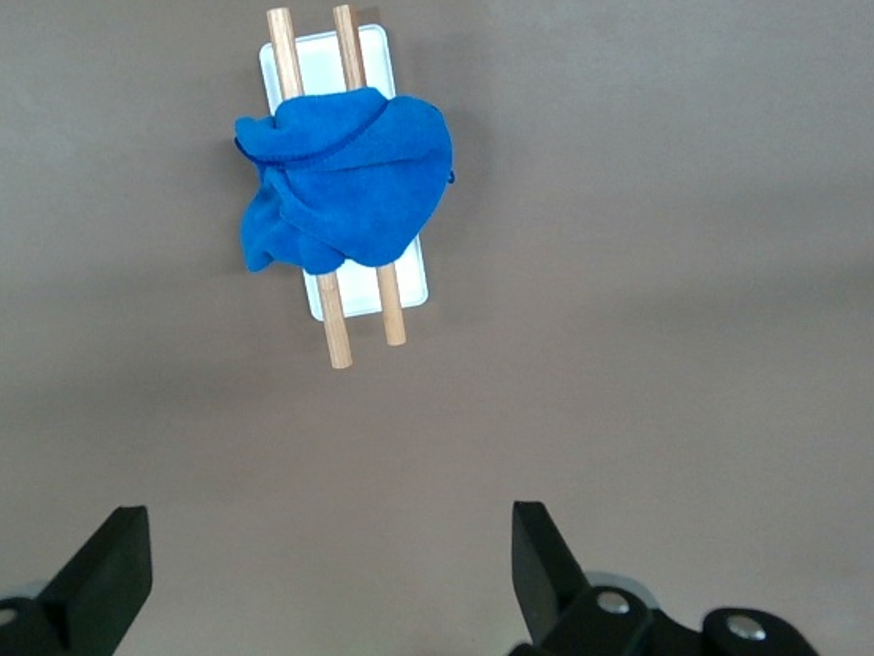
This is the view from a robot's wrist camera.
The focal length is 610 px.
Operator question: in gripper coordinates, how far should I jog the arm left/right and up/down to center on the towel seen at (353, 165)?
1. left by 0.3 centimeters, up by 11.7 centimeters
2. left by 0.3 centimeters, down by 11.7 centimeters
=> 1
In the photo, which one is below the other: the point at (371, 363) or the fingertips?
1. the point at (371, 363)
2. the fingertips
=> 2
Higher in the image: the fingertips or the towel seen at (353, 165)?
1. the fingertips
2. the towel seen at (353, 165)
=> 2
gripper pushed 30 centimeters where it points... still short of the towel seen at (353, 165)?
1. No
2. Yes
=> 1
